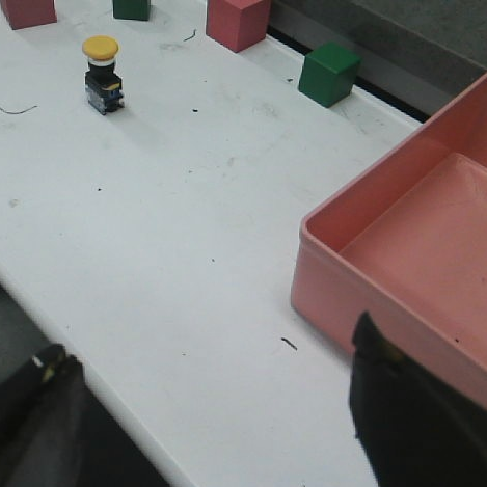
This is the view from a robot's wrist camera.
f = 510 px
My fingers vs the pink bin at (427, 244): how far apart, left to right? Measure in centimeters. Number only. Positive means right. +20.8
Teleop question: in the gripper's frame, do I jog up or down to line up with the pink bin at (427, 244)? down
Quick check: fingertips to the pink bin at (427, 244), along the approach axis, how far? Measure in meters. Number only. 0.362
